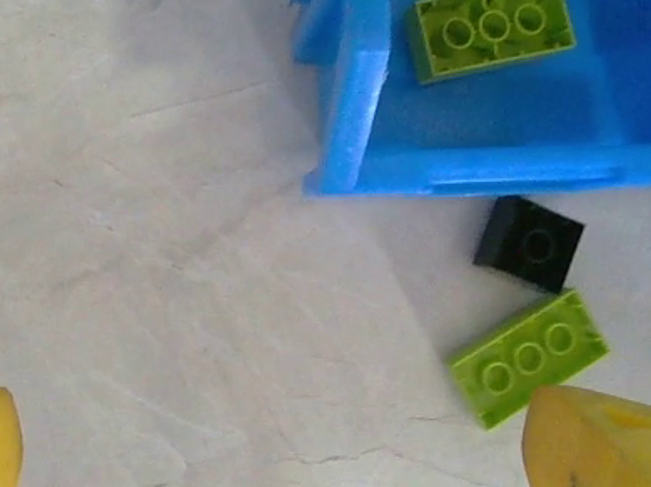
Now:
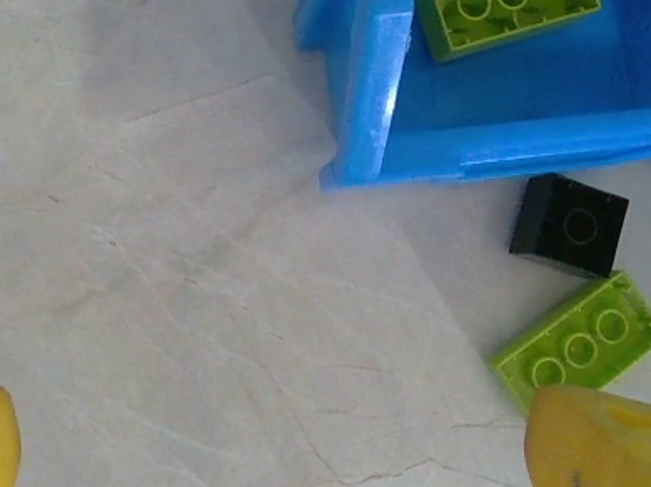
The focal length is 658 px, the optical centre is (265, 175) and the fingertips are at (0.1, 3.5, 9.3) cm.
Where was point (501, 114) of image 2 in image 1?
[476, 136]
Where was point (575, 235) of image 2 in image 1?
[533, 254]
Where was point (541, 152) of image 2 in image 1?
[507, 177]
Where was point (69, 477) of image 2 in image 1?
[54, 437]
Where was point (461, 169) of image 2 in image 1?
[431, 186]
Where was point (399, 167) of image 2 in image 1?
[374, 181]
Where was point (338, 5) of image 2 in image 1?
[329, 29]
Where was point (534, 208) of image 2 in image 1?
[498, 226]
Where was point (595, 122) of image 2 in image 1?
[558, 153]
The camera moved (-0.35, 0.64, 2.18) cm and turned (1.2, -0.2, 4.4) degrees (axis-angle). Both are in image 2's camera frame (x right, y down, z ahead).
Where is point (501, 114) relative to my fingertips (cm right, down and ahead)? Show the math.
Match in image 1: (476, 136)
Lens distortion: small
Corrected for the turn = (476, 136) rotated by (-1.2, 0.2, -4.4) degrees = (475, 134)
Shift in x = 475 − 501 = -26 px
Pixels from centre = 475 − 265 = 210 px
Depth = (focal length × move right − pixels from centre × move ahead) ÷ shift = (658 × (-0.35) − 210 × 2.18) ÷ (-26) = (-230.3 − 457.8) ÷ (-26) = -688.1 ÷ (-26) = 26.5 cm
Right of the camera = (x − centre x) × depth ÷ focal length = (501 − 265) × 26.5 ÷ 658 = 9.5 cm
Down from the camera = (y − centre y) × depth ÷ focal length = (114 − 175) × 26.5 ÷ 658 = -2.5 cm
From the fingertips = (right, down, depth) − fingertips = (9.5, -2.5, 26.5) − (0.1, 3.5, 9.3) = (9.4, -6.0, 17.2) cm
Between the fingers? no
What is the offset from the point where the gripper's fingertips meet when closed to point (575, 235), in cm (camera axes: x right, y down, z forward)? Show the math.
Match in image 1: (533, 254)
Lens distortion: small
Corrected for the turn = (533, 254) rotated by (-1.2, 0.2, -4.4) degrees = (542, 247)
Shift in x = 542 − 575 = -33 px
Pixels from centre = 542 − 265 = 277 px
Depth = (focal length × move right − pixels from centre × move ahead) ÷ shift = (658 × (-0.35) − 277 × 2.18) ÷ (-33) = (-230.3 − 603.86) ÷ (-33) = -834.16 ÷ (-33) = 25.3 cm
Right of the camera = (x − centre x) × depth ÷ focal length = (575 − 265) × 25.3 ÷ 658 = 11.9 cm
Down from the camera = (y − centre y) × depth ÷ focal length = (235 − 175) × 25.3 ÷ 658 = 2.3 cm
From the fingertips = (right, down, depth) − fingertips = (11.9, 2.3, 25.3) − (0.1, 3.5, 9.3) = (11.8, -1.2, 16.0) cm
Between the fingers? no
